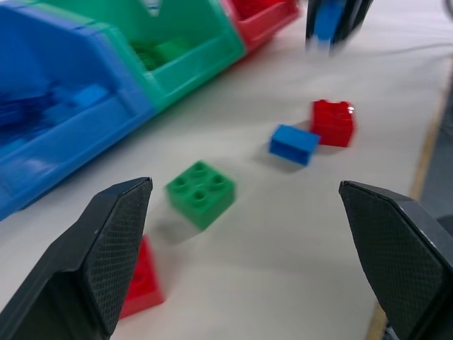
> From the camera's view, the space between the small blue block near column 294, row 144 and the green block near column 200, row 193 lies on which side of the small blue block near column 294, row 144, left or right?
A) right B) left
B
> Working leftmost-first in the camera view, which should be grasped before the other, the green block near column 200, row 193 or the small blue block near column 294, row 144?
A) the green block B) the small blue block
A
